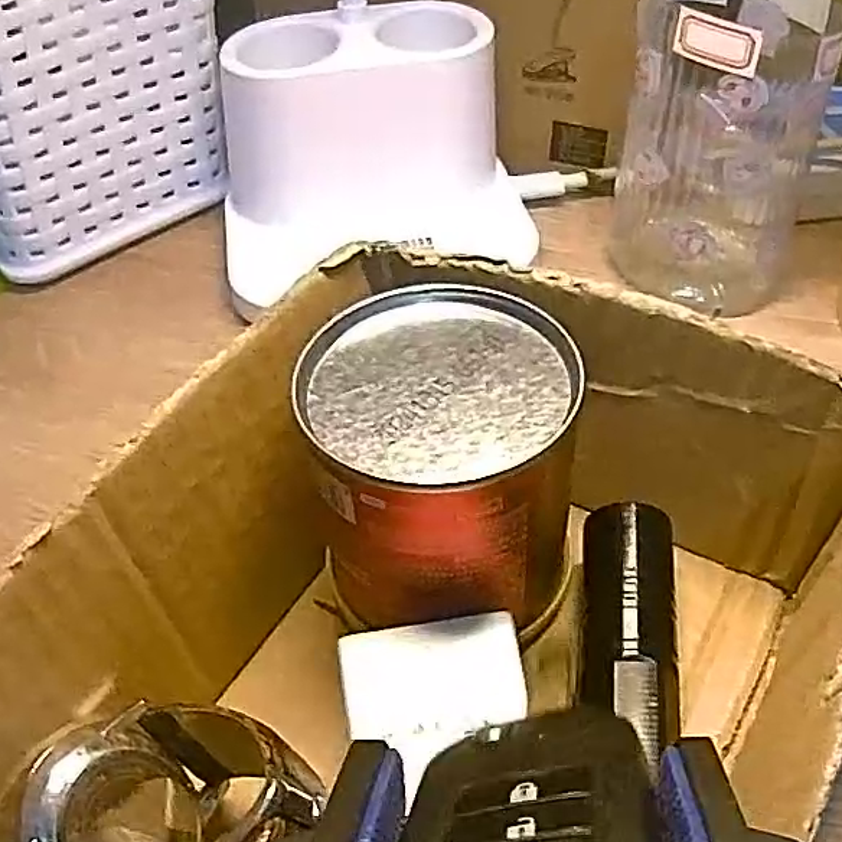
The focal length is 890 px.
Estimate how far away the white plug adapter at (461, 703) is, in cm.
17.0
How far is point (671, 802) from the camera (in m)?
0.108
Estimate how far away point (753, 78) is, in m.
0.213
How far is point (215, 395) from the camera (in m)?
0.165
